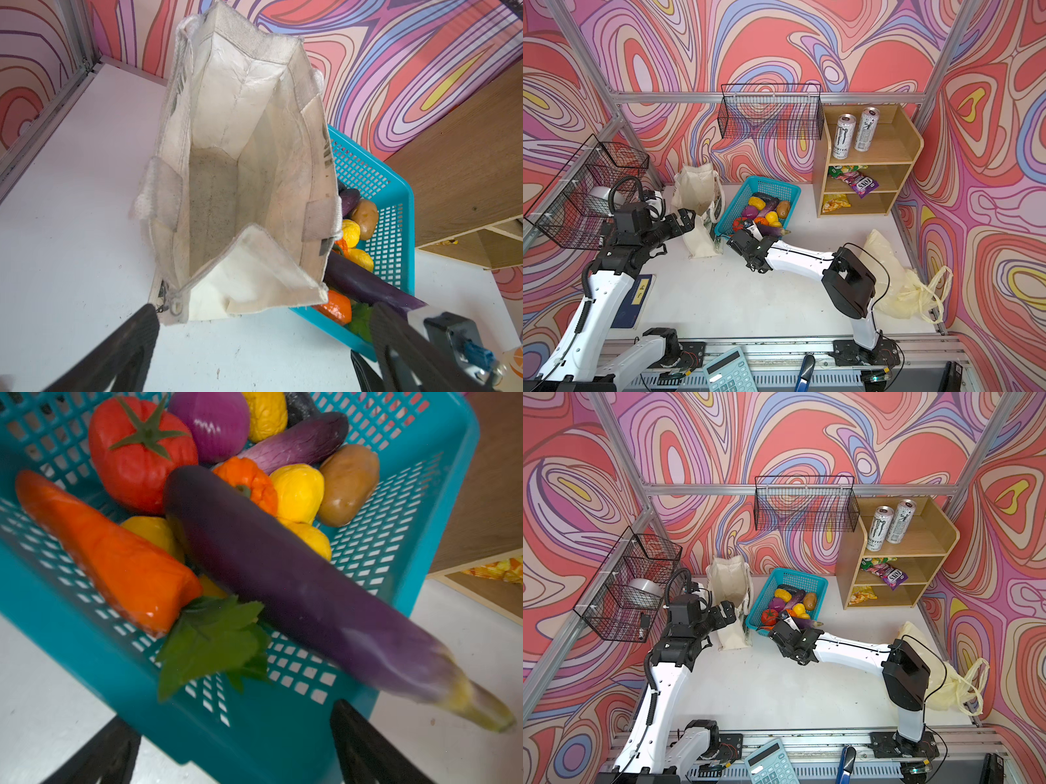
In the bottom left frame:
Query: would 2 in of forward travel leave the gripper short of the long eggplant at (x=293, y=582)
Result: No.
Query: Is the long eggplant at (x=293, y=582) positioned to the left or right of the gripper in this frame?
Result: Right.
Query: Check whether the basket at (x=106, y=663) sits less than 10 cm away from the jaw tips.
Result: Yes.
